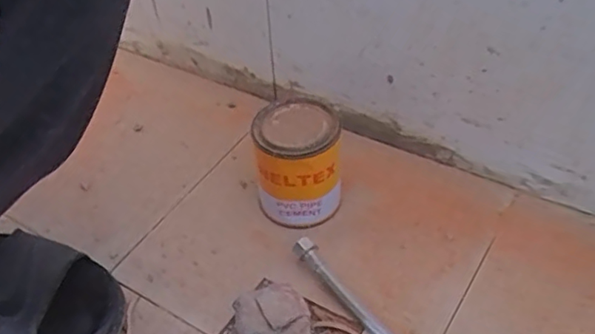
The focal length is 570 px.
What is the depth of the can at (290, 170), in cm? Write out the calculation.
Edges: (295, 97), (295, 228)
True size ≈ 12.9 cm
Size in pixels = 228 − 97 = 131 px
Depth = focal length × true size ÷ size in pixels = 570 × 12.9 ÷ 131 = 56.1 cm
